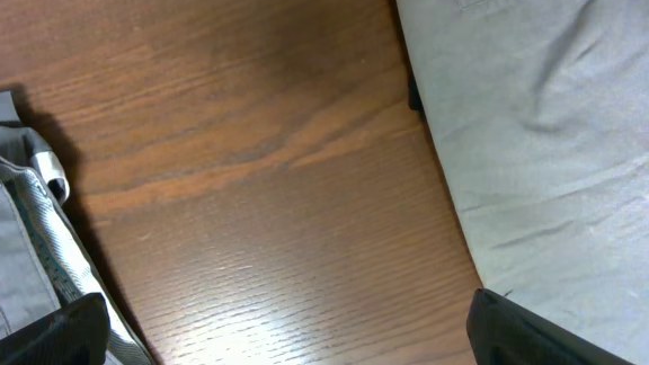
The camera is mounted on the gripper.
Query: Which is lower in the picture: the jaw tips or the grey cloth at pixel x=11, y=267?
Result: the jaw tips
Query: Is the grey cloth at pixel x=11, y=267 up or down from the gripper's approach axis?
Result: down
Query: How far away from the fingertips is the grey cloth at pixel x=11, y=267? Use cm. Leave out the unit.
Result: 27.0
